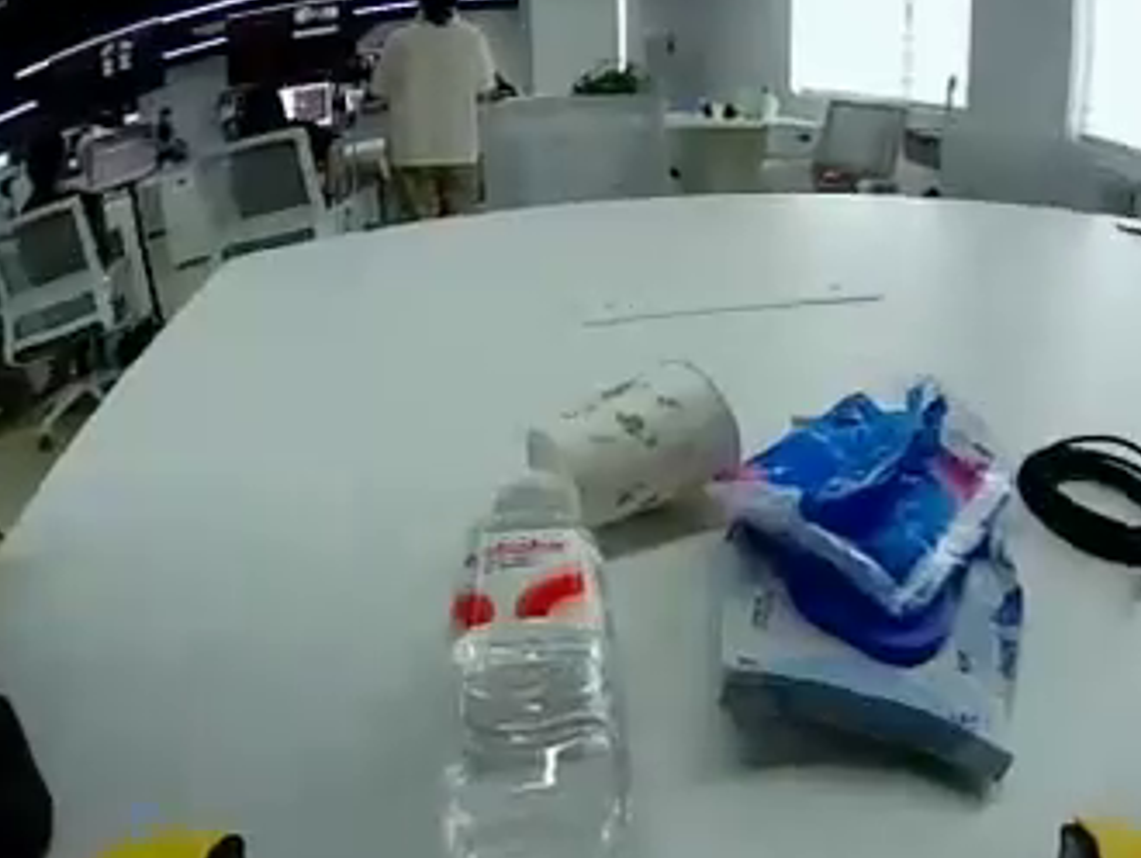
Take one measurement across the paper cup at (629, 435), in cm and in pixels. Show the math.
Real size ~ 5.7 cm
Opposite edges: (606, 389), (662, 500)
Size in pixels = sqrt((662 - 606)**2 + (500 - 389)**2) = 124 px
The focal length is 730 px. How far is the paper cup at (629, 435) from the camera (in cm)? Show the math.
Distance from the camera = focal length * real size / size in pixels = 730 * 5.7 / 124 = 33.6 cm
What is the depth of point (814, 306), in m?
0.640
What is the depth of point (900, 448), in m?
0.324
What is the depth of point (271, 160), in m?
2.034
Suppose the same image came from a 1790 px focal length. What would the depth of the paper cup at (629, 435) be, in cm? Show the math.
Distance from the camera = focal length * real size / size in pixels = 1790 * 5.7 / 124 = 82.3 cm
